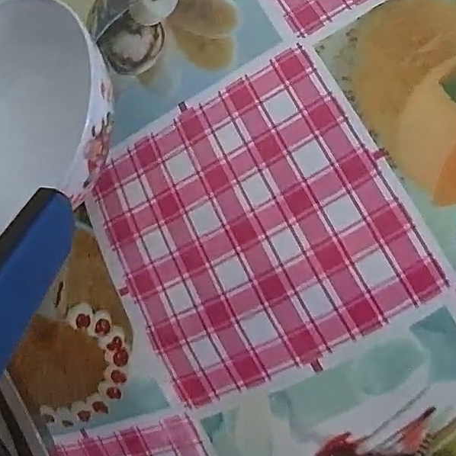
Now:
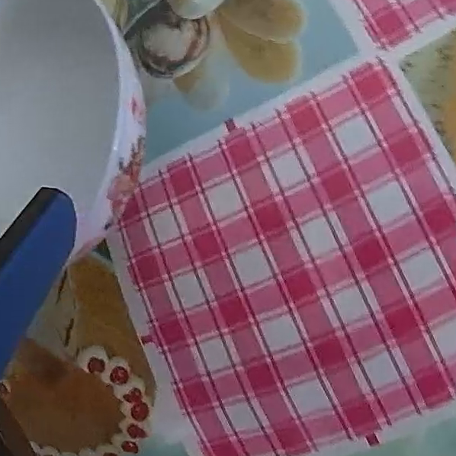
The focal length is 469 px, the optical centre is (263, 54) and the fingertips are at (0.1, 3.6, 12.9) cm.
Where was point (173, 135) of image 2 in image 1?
[137, 119]
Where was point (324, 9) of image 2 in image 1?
[254, 9]
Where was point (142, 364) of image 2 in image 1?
[120, 313]
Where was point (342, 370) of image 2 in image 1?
[284, 303]
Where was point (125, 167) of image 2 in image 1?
[96, 134]
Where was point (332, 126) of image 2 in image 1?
[263, 101]
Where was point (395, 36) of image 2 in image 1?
[311, 26]
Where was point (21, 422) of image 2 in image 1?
[23, 383]
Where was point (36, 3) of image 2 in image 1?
[22, 22]
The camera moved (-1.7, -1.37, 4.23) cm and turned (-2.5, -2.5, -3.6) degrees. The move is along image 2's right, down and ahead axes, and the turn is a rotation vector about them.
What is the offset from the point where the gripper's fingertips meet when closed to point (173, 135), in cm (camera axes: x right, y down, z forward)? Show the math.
Match in image 1: (137, 119)
Lens distortion: small
Without the rotation = (137, 119) rotated by (2.5, 2.5, 3.6) degrees = (156, 90)
Disparity in y = 90 - 135 = -45 px
Pixels from centre = 90 - 54 = 36 px
Depth = (focal length × move down - pixels from centre × move ahead) / disparity = (469 × (-1.37) - 36 × 4.23) / (-45) = (-642.53 - 152.28) / (-45) = -794.81 / (-45) = 17.7 cm
Right of the camera = (x - centre x) × depth / focal length = (173 - 263) × 17.7 / 469 = -3.4 cm
Down from the camera = (y - centre y) × depth / focal length = (135 - 54) × 17.7 / 469 = 3.1 cm
From the fingertips = (right, down, depth) - fingertips = (-3.4, 3.1, 17.7) - (0.1, 3.6, 12.9) = (-3.5, -0.5, 4.8) cm
Between the fingers? no
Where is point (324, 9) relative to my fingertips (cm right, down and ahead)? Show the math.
Match in image 1: (254, 9)
Lens distortion: small
Without the rotation = (254, 9) rotated by (2.5, 2.5, 3.6) degrees = (278, -12)
Disparity in x = 278 - 324 = -46 px
Pixels from centre = 278 - 263 = 15 px
Depth = (focal length × move right - pixels from centre × move ahead) / disparity = (469 × (-1.7) - 15 × 4.23) / (-46) = (-797.3 - 63.45) / (-46) = -860.75 / (-46) = 18.7 cm
Right of the camera = (x - centre x) × depth / focal length = (324 - 263) × 18.7 / 469 = 2.4 cm
Down from the camera = (y - centre y) × depth / focal length = (9 - 54) × 18.7 / 469 = -1.8 cm
From the fingertips = (right, down, depth) - fingertips = (2.4, -1.8, 18.7) - (0.1, 3.6, 12.9) = (2.3, -5.4, 5.8) cm
Between the fingers? no
